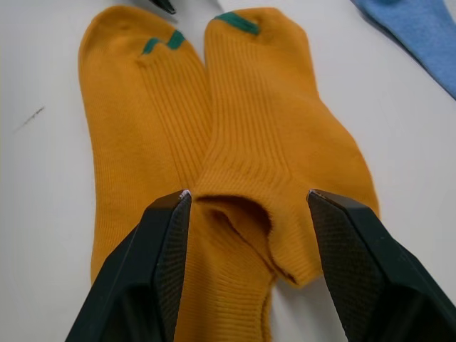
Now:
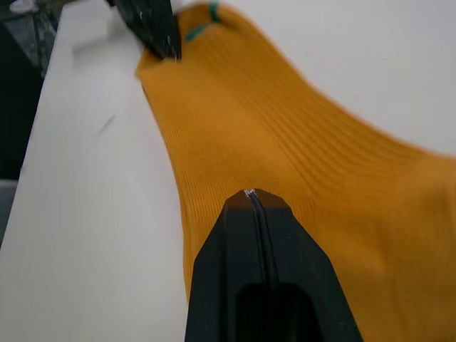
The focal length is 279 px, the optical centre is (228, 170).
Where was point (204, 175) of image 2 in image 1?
[121, 177]
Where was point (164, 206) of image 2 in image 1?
[82, 198]
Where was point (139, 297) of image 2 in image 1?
[47, 277]
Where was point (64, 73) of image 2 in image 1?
out of view
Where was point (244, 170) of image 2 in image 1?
[156, 178]
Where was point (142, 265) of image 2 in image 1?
[54, 250]
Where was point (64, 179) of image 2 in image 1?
out of view
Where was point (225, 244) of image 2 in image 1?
on the gripper
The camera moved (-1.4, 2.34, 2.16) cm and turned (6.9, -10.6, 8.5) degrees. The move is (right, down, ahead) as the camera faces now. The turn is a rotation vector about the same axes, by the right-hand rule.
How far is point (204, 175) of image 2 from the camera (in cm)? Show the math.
Match in image 1: (121, 177)
Lens distortion: small
With the camera's turn undone = (121, 177) rotated by (-6.9, 10.6, -8.5) degrees = (180, 221)
Disparity in y = 221 − 175 = 46 px
Pixels from centre = 221 − 170 = 51 px
Depth = (focal length × move down − pixels from centre × move ahead) / disparity = (279 × 2.34 − 51 × 2.16) / 46 = (652.86 − 110.16) / 46 = 542.7 / 46 = 11.8 cm
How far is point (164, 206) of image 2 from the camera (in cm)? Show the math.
Match in image 1: (82, 198)
Lens distortion: small
With the camera's turn undone = (82, 198) rotated by (-6.9, 10.6, -8.5) degrees = (148, 246)
Disparity in y = 246 − 206 = 40 px
Pixels from centre = 246 − 170 = 76 px
Depth = (focal length × move down − pixels from centre × move ahead) / disparity = (279 × 2.34 − 76 × 2.16) / 40 = (652.86 − 164.16) / 40 = 488.7 / 40 = 12.2 cm
